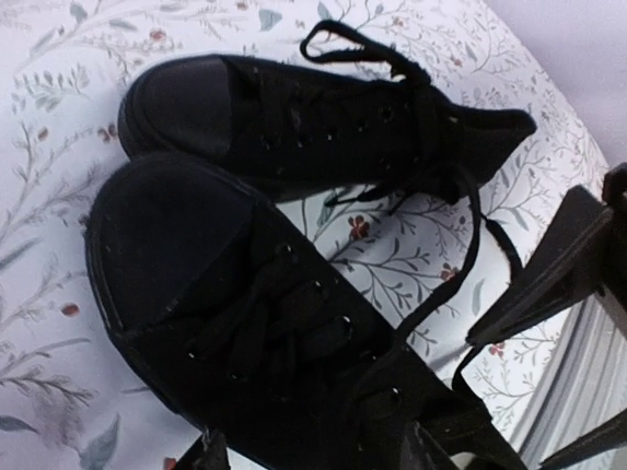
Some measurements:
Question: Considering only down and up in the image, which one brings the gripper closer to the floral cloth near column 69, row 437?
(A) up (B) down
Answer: B

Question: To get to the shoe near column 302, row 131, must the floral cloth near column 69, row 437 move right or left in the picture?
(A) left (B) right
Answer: B

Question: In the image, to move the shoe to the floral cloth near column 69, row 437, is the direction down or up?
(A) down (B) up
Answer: A

